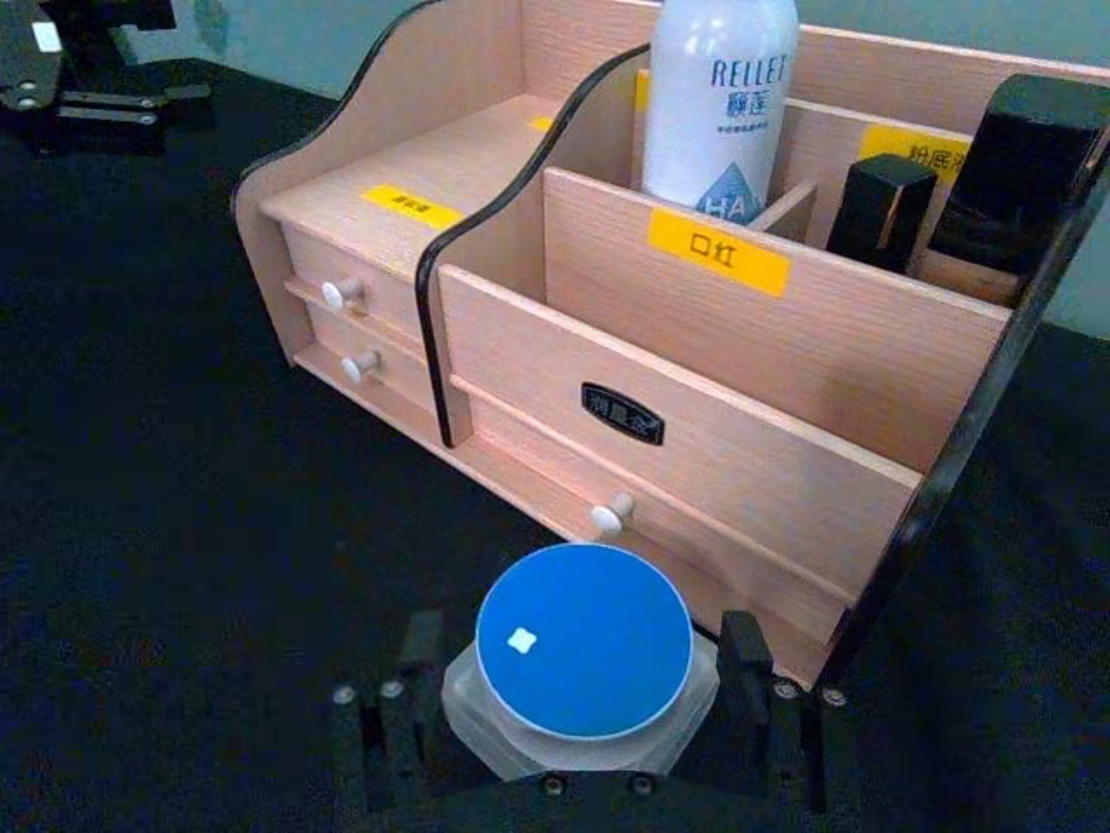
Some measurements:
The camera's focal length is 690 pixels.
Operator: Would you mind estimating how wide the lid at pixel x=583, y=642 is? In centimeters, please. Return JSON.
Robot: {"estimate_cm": 5.2}
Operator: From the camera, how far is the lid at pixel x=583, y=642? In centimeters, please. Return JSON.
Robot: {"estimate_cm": 16.5}
